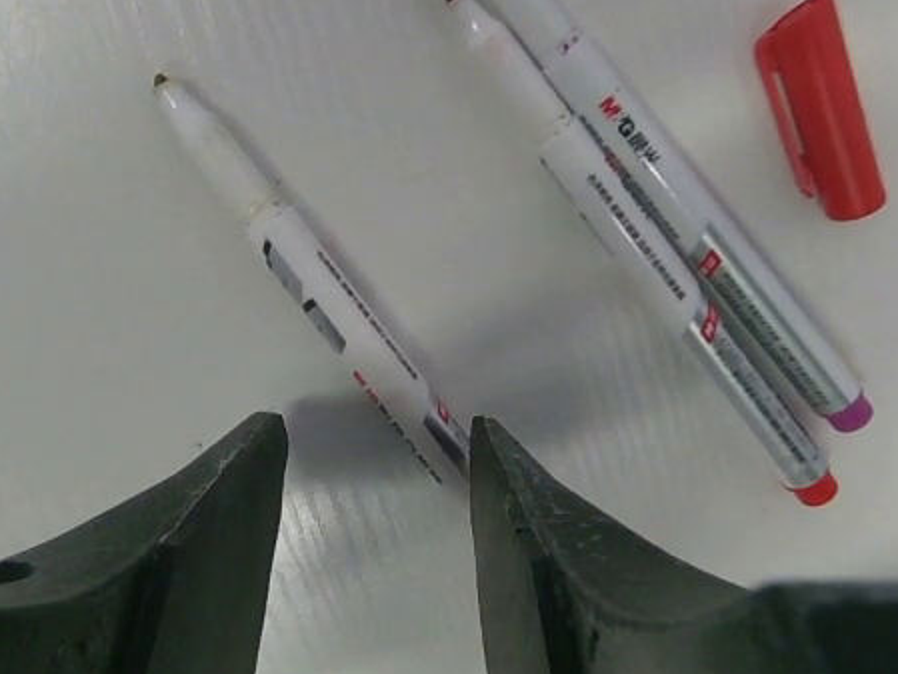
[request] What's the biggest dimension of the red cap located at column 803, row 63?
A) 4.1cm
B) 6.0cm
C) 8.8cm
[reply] A
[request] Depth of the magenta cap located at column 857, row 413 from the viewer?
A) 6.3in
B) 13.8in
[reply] A
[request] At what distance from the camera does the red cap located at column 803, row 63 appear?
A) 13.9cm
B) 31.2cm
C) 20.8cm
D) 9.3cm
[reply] A
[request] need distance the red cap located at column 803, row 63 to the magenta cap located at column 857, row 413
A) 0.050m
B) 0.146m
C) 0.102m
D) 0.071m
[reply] D
